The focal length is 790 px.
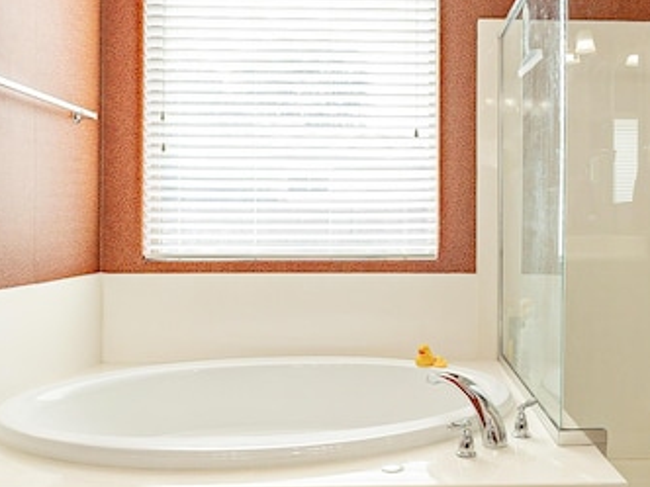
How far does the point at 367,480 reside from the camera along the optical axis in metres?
1.54

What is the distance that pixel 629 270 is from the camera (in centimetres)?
200

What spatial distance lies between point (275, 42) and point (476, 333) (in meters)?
1.27

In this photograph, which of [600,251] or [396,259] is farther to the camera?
[396,259]

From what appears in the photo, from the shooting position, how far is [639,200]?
1.94m

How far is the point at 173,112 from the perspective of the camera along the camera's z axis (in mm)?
2898

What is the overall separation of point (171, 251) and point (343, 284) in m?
0.63

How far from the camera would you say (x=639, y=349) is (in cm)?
201

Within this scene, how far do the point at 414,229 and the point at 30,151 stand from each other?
126 cm

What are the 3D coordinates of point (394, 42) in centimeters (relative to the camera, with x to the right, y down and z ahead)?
(25, -72, 281)

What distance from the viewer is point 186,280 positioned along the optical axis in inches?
114

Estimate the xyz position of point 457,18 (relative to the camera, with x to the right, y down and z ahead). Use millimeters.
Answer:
(477, -814, 2796)

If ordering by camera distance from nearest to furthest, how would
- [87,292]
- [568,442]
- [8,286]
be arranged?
1. [568,442]
2. [8,286]
3. [87,292]

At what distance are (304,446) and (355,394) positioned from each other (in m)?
1.03

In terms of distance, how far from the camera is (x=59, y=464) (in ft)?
5.59

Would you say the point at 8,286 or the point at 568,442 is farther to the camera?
the point at 8,286

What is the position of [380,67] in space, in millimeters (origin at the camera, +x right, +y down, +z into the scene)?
(202, -633, 2816)

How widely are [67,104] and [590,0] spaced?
1.56 metres

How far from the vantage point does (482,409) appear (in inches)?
67.3

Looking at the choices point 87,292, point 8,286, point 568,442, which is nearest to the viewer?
point 568,442

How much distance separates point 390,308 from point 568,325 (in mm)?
984

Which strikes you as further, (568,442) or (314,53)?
(314,53)

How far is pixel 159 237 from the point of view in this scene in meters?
2.94
